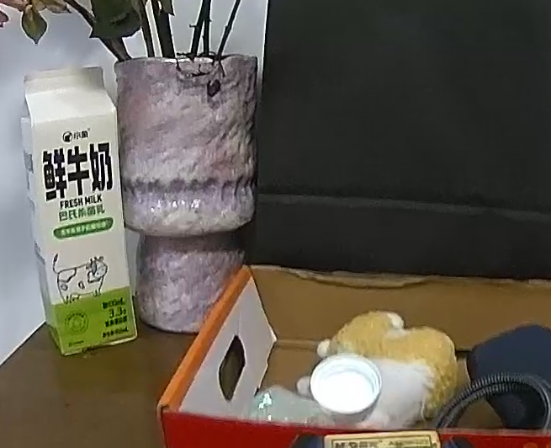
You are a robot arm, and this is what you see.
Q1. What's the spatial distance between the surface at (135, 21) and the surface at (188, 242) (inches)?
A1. 7.6 in

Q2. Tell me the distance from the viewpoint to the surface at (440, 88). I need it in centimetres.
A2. 47.8 cm

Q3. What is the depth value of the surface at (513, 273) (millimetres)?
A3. 495 mm

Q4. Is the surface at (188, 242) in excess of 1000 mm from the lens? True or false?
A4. false

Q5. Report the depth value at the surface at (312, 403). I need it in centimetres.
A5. 33.8 cm

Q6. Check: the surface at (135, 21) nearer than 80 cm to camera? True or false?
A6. true

